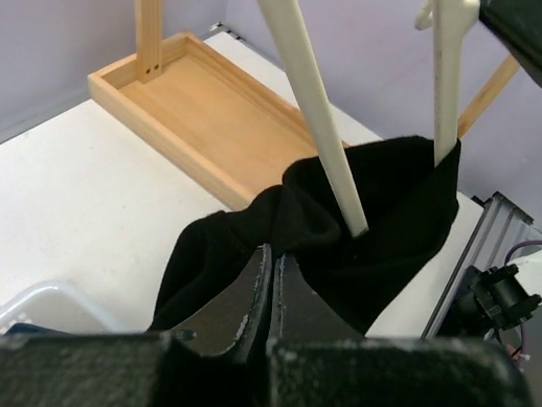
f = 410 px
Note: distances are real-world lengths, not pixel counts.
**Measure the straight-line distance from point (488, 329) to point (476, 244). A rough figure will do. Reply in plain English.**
Roughly 20 centimeters.

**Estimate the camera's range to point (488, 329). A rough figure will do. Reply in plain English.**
It's 61 centimeters away.

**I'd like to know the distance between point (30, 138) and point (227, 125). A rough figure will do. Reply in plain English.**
It comes to 33 centimeters.

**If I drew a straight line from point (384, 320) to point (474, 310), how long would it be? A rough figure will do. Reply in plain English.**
roughly 14 centimeters

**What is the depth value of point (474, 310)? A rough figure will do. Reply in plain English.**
That's 61 centimeters.

